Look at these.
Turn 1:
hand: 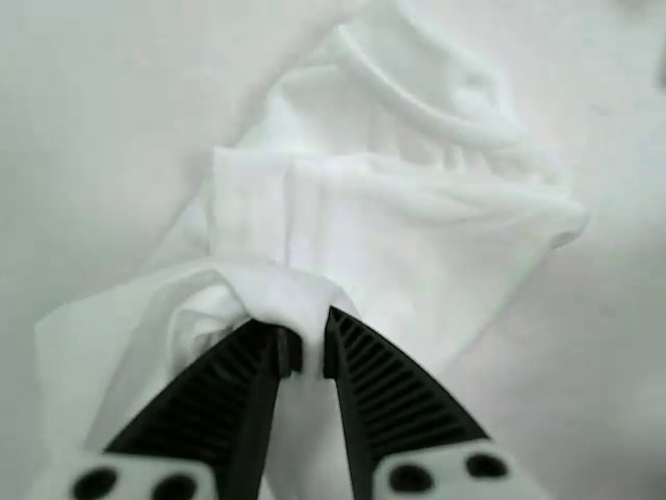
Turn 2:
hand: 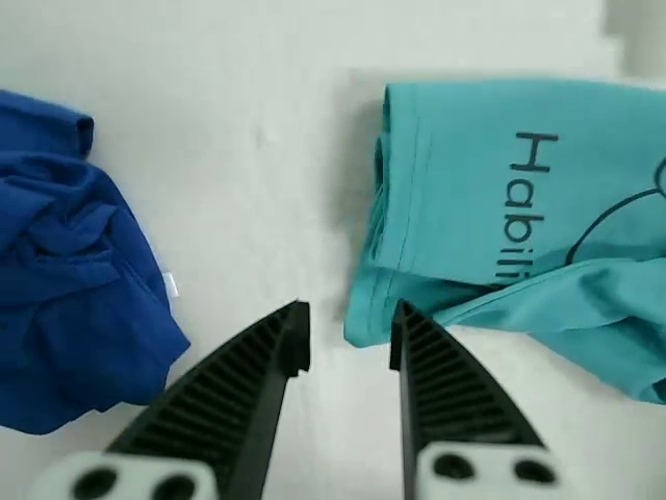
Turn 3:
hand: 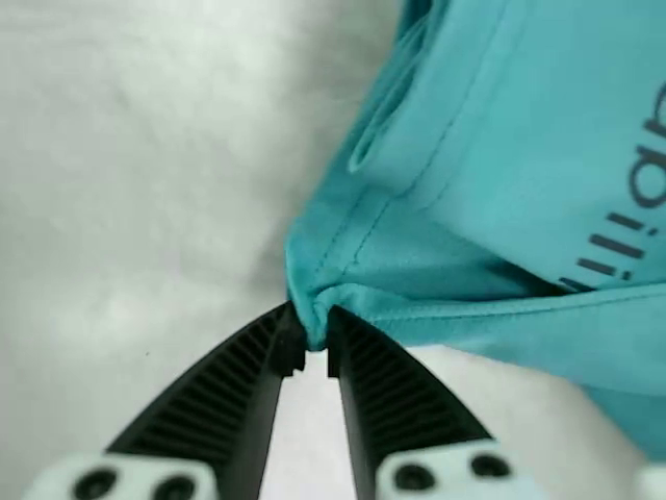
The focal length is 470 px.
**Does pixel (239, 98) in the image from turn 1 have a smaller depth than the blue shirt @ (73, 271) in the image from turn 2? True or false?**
True

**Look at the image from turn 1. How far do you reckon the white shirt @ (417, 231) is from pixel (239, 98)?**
Roughly 85 millimetres

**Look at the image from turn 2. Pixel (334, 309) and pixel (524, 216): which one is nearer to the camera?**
Pixel (524, 216)

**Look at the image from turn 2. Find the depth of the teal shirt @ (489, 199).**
Roughly 200 millimetres

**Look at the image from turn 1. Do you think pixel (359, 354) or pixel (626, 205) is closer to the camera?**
Pixel (359, 354)

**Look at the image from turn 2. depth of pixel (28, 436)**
Roughly 271 millimetres

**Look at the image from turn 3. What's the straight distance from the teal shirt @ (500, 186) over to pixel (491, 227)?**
Roughly 9 millimetres

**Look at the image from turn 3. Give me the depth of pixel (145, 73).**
Roughly 120 millimetres

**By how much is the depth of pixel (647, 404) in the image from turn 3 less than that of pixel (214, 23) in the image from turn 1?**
47 millimetres

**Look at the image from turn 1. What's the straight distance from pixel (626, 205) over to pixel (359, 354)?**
Roughly 142 millimetres

